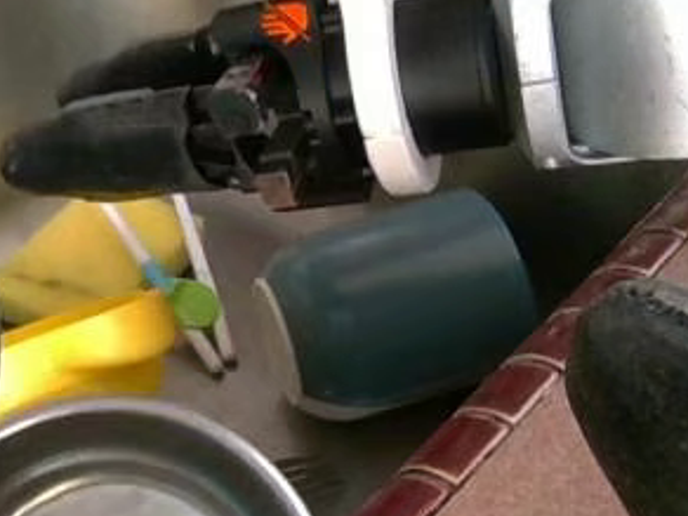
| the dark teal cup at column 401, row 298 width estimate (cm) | 9 |
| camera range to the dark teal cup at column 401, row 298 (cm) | 36 |
